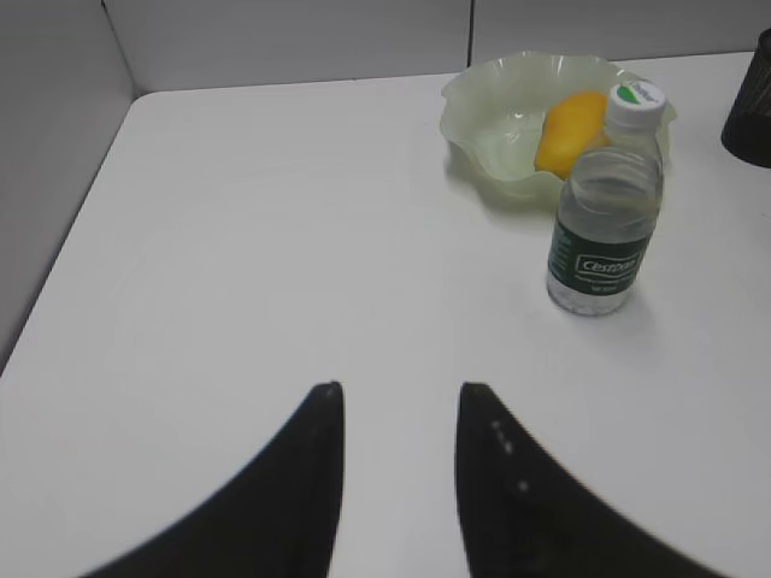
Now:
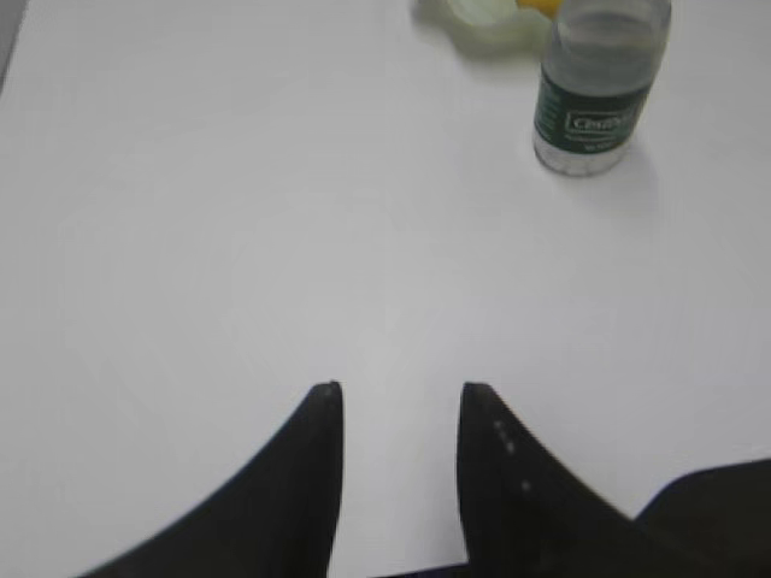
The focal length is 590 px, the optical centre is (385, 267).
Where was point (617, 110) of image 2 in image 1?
[620, 257]
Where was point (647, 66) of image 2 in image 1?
[645, 223]
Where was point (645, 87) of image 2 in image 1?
[644, 240]
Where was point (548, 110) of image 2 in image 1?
[561, 252]
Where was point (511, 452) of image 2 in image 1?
on the gripper
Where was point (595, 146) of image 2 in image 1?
[601, 288]
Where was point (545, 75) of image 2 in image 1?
[558, 222]
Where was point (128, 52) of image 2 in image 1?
[202, 177]
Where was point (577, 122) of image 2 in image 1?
[586, 264]
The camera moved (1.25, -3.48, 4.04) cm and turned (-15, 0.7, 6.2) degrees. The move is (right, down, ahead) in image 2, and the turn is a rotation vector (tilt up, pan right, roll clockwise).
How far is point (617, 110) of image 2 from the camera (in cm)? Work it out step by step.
Match in image 1: (620, 257)
Lens distortion: small
Corrected for the turn = (620, 257) rotated by (15, -0.7, -6.2) degrees = (611, 72)
Shift in y = 72 - 110 = -38 px
Pixels from centre = 72 - 267 = -195 px
Depth = (focal length * move down - pixels from centre * move ahead) / shift = (590 * (-3.48) - (-195) * 4.04) / (-38) = (-2053.2 - (-787.8)) / (-38) = -1265.4 / (-38) = 33.3 cm
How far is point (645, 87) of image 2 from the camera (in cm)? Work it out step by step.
Match in image 1: (644, 240)
Lens distortion: small
Corrected for the turn = (644, 240) rotated by (15, -0.7, -6.2) degrees = (636, 51)
Shift in y = 51 - 87 = -36 px
Pixels from centre = 51 - 267 = -216 px
Depth = (focal length * move down - pixels from centre * move ahead) / shift = (590 * (-3.48) - (-216) * 4.04) / (-36) = (-2053.2 - (-872.64)) / (-36) = -1180.56 / (-36) = 32.8 cm
